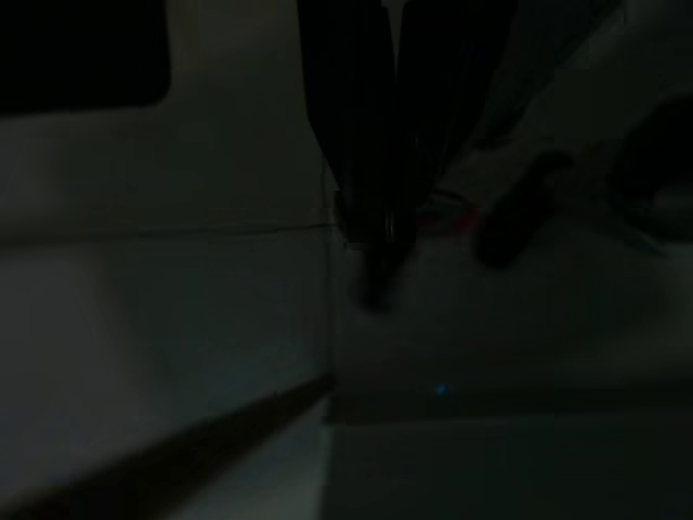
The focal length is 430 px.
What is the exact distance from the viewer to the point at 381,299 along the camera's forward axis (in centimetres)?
61.8

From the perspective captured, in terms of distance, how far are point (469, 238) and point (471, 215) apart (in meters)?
0.034

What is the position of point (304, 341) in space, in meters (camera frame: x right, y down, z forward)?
(-0.058, 0.110, 0.624)

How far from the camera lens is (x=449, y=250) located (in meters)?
0.608

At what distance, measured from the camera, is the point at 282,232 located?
631mm

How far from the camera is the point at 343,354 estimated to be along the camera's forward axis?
620mm

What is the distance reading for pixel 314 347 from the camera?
623 millimetres

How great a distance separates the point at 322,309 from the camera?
0.624m

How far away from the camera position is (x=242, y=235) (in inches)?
25.15

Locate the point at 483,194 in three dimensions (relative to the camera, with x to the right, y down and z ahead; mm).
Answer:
(194, -100, 597)

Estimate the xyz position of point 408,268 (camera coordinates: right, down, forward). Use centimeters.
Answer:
(9.2, 0.3, 61.4)

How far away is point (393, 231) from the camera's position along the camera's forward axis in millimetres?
95

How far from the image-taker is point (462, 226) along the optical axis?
604mm
